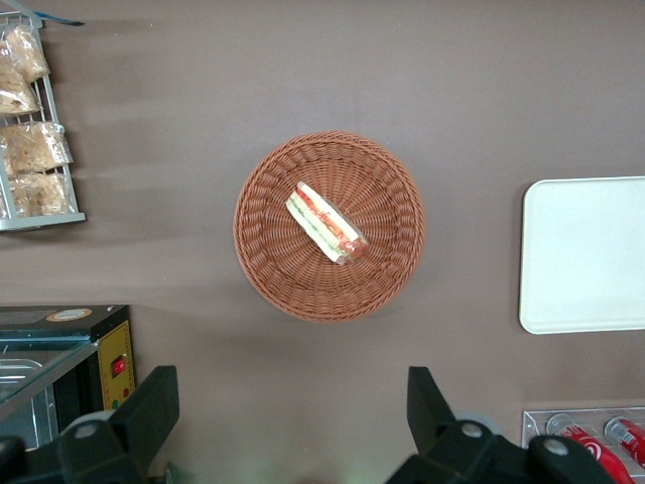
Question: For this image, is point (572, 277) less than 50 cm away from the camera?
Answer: No

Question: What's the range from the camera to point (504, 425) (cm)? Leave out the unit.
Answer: 71.0

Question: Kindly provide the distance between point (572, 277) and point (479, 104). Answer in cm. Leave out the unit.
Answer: 32.2

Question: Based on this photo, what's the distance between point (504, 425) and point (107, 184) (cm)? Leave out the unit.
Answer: 79.6

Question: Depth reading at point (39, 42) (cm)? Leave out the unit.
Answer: 54.5

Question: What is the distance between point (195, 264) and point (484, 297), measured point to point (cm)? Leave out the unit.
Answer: 47.7

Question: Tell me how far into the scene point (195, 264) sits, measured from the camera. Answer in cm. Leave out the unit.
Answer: 62.9

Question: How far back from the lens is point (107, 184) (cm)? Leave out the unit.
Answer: 60.4

